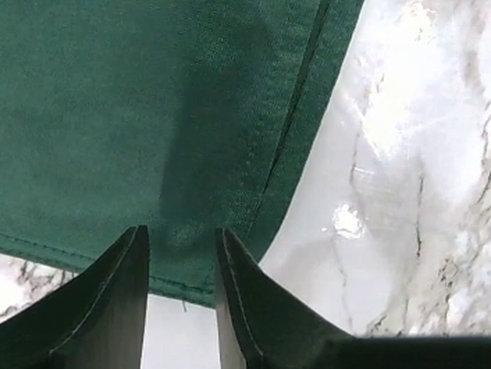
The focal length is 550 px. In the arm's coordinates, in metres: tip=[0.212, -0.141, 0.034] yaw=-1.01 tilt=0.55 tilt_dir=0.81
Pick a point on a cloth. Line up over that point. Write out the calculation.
Cloth: at (34, 46)
Going straight down, the gripper lands at: (189, 210)
Error right in the image ≈ -0.044 m
Error up in the image ≈ 0.050 m
Image right, in the arm's axes = (cos(yaw), sin(yaw)) = (cos(-1.01), sin(-1.01)) = (0.532, -0.847)
Image up, in the arm's axes = (-sin(yaw), cos(yaw)) = (0.847, 0.532)
Move = error right × image right + error up × image up = -0.044 × (0.532, -0.847) + 0.050 × (0.847, 0.532) = (0.019, 0.064) m
New position = tip + move = (0.212, -0.141) + (0.019, 0.064) = (0.231, -0.077) m
Distance to move = √(0.019² + 0.064²) = 0.067 m
Lined up already (within 0.02 m)? 0.067 ≥ 0.02, so no
